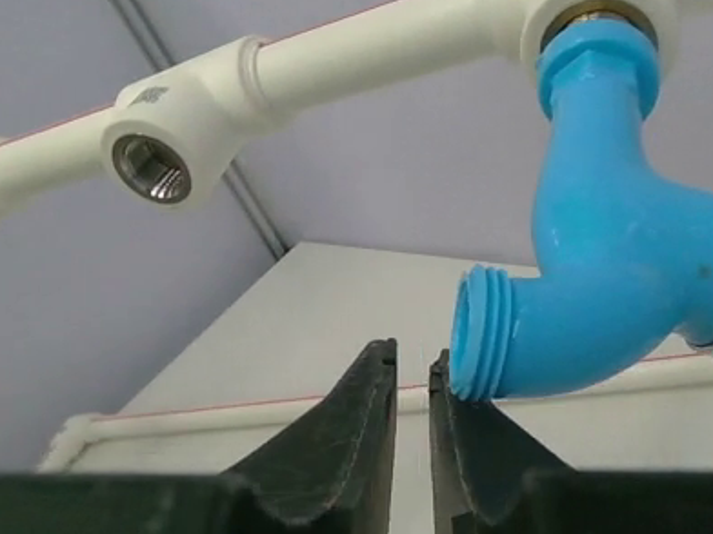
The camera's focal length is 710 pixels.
* **the spot at [330, 365] z-depth (centimeters):** 77.5
* **the spot at [224, 264] to the spot at [492, 293] dist (centimeters):** 95.1
* **viewer distance to the spot at [239, 420] (centimeters):** 76.4
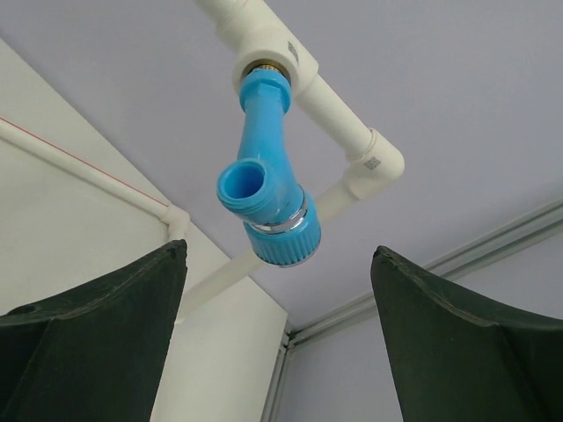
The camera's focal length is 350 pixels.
* **the spot at [389, 35] z-depth (centimeters):** 43.6
* **the spot at [386, 237] to the spot at [438, 130] dist (centimeters):** 19.4
* **viewer distance to the spot at [511, 230] (centimeters):** 51.2
